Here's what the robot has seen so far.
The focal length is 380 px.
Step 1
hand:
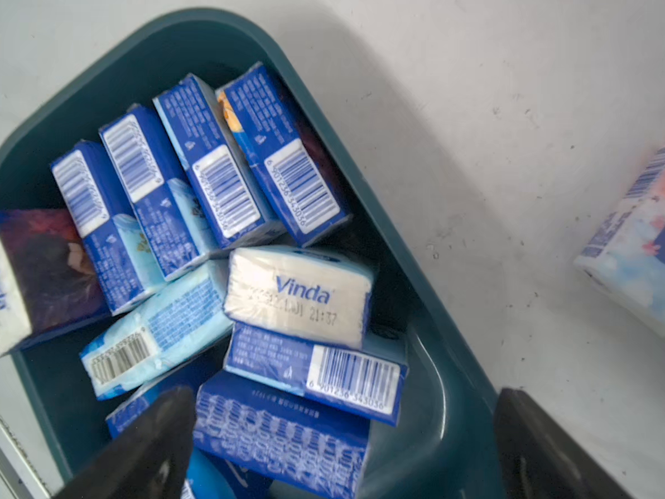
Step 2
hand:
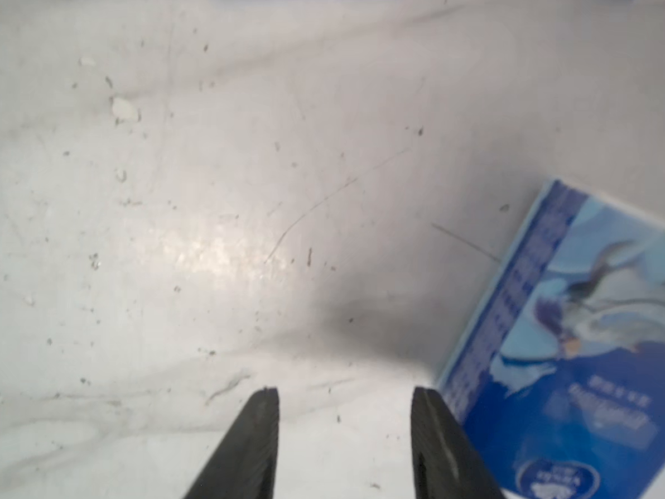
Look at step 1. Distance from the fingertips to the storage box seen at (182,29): 158 mm.
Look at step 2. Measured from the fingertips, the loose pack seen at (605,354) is 62 mm away.
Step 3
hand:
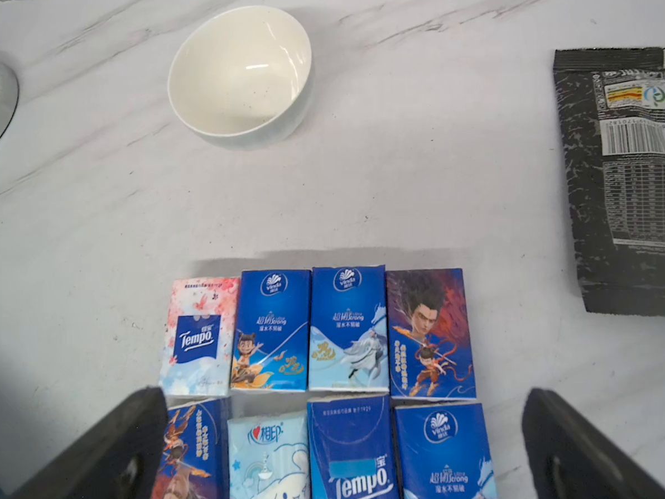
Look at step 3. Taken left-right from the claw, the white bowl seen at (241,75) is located 104 mm to the left.
